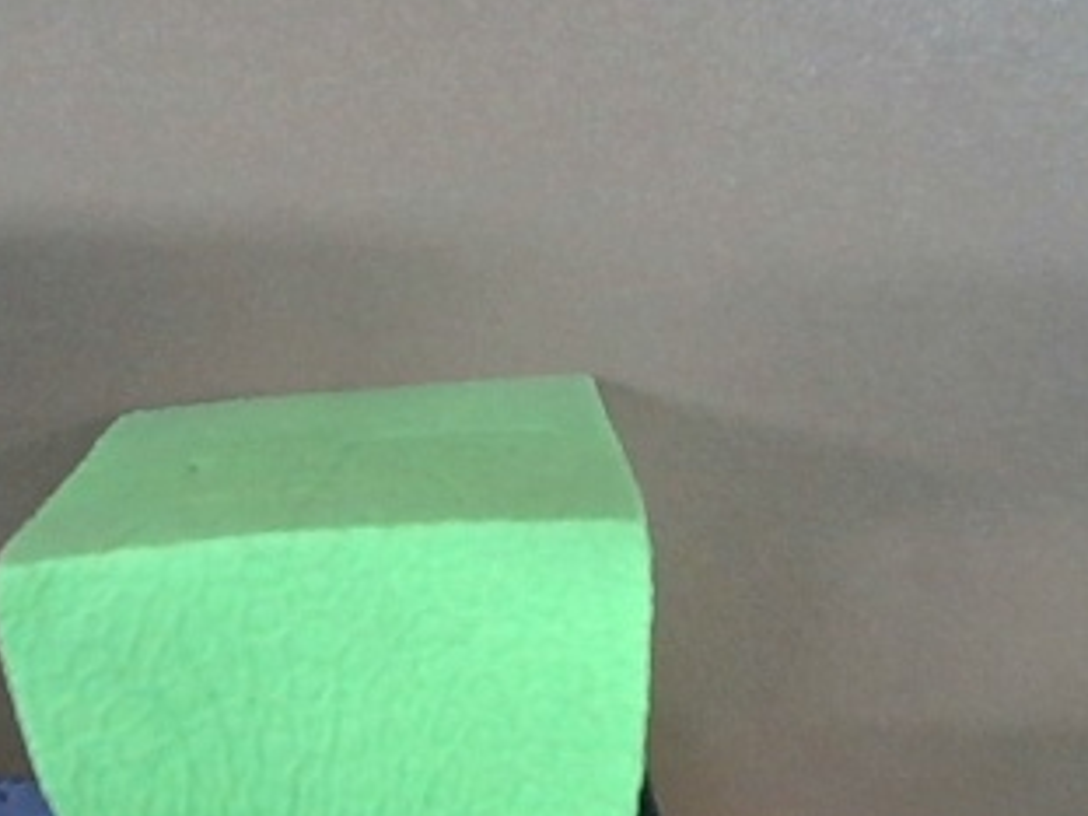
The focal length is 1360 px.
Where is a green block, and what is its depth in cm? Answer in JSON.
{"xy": [327, 635], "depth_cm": 12.1}
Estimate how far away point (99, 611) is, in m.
0.12
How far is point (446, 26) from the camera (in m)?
0.17
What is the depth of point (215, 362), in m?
0.18
